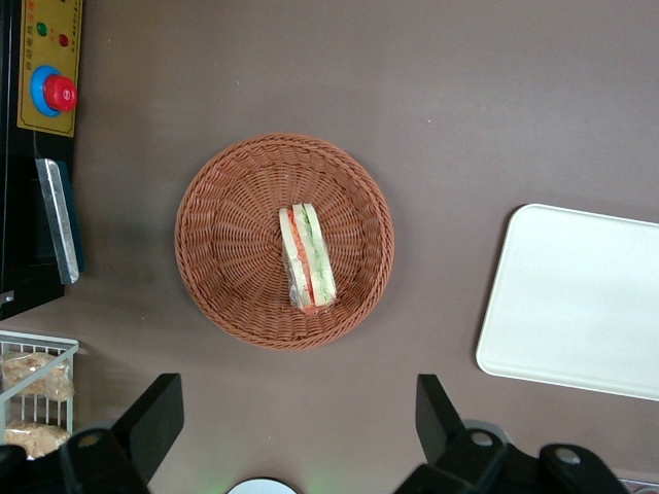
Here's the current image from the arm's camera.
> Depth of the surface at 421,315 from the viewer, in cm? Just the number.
60.3
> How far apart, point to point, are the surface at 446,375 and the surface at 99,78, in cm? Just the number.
66.4
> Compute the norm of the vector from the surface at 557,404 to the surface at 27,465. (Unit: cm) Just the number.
70.5
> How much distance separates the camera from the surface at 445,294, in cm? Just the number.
59.5
